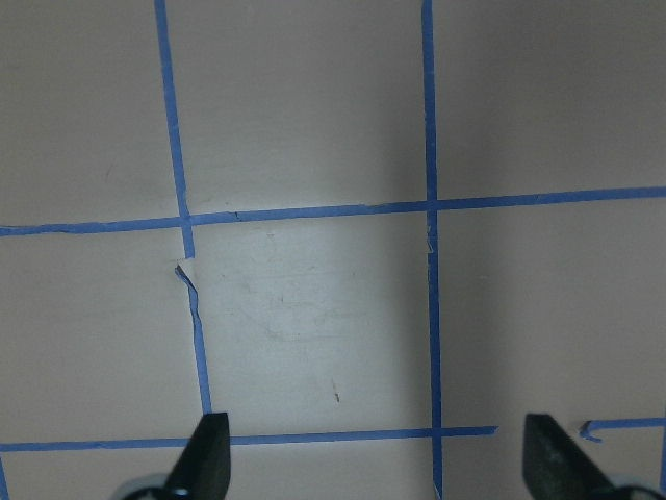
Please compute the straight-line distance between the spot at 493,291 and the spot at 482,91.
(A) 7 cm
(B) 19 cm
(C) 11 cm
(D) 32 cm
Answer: (B)
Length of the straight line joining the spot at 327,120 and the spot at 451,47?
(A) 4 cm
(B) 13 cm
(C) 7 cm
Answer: (B)
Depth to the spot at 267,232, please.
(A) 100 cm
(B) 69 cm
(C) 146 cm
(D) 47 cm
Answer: (D)
